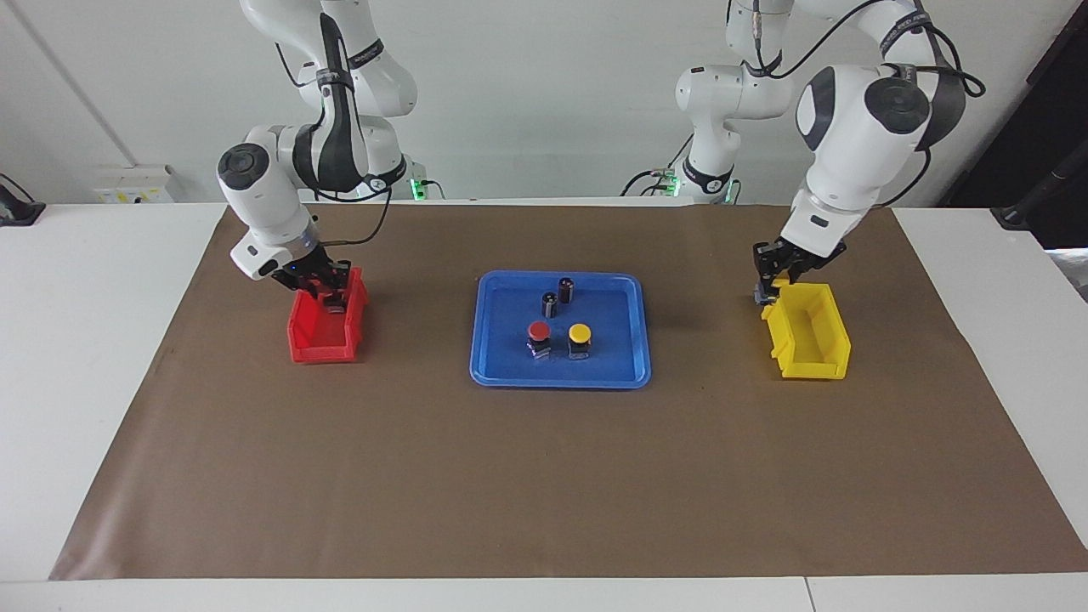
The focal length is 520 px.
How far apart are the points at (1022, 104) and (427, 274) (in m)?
2.105
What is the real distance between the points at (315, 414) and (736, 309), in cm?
83.4
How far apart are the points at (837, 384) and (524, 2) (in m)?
1.272
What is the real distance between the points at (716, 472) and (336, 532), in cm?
62.2
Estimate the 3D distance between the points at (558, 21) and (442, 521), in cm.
136.8
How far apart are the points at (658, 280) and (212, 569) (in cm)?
92.7
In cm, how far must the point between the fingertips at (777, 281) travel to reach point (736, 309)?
21.7
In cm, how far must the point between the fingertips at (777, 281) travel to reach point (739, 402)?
23.7
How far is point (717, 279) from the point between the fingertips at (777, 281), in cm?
25.6
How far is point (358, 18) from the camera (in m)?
0.985
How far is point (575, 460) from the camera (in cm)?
88.9
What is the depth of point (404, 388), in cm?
96.1
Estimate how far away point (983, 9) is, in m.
1.530
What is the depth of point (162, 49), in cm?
154.0
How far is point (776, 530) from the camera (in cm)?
82.2
